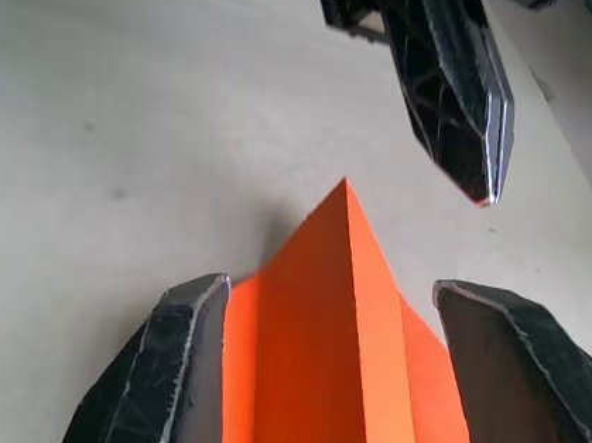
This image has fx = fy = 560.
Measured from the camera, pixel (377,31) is 8 inches away.
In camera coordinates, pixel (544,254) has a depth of 11 inches.
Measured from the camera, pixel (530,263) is 10 inches away.
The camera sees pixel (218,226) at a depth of 8 inches.
